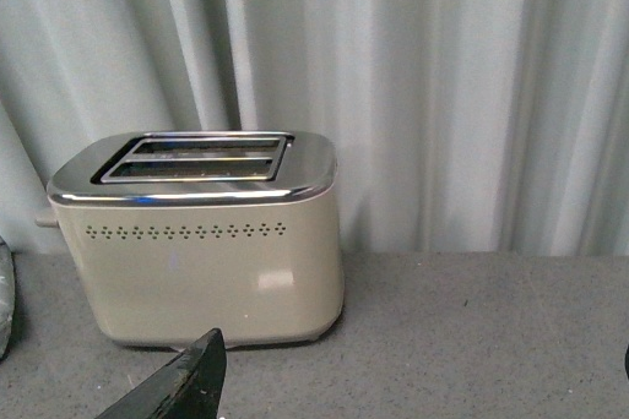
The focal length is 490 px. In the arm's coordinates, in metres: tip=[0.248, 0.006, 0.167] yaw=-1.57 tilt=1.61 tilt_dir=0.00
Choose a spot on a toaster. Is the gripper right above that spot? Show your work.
Toaster: at (204, 240)
Where the gripper would land: below the picture
Error right in the picture ≈ -0.160 m
Error up in the picture ≈ 0.289 m
Picture right, in the arm's axes = (cos(yaw), sin(yaw)) = (cos(-1.57), sin(-1.57)) = (0.001, -1.000)
Picture up, in the arm's axes = (-sin(yaw), cos(yaw)) = (1.000, 0.001)
Move = error right × picture right + error up × picture up = -0.160 × (0.001, -1.000) + 0.289 × (1.000, 0.001) = (0.289, 0.160) m
Goal = tip + move = (0.248, 0.006) + (0.289, 0.160) = (0.537, 0.166) m
Distance to move = √(0.289² + 0.160²) = 0.330 m
Lined up (within 0.02 m)? 0.330 ≥ 0.02, so no
